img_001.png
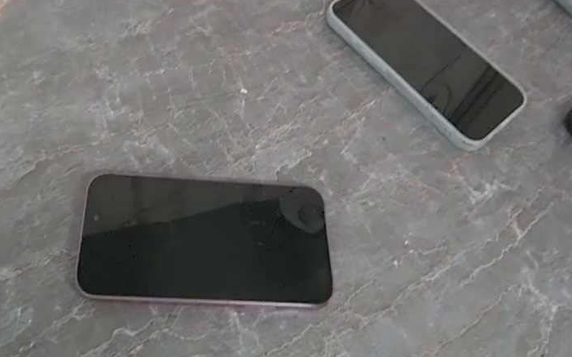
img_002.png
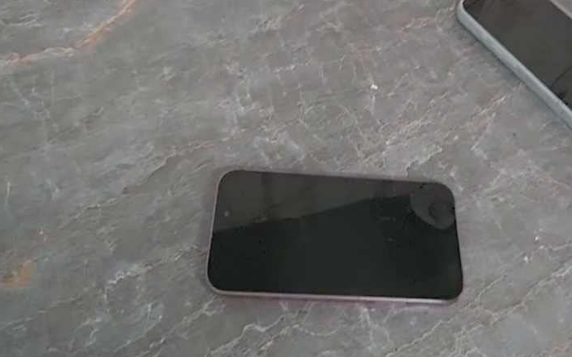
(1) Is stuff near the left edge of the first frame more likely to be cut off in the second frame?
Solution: No
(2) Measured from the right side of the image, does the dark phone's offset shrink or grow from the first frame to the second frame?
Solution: Shrink
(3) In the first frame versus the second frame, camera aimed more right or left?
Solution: Right
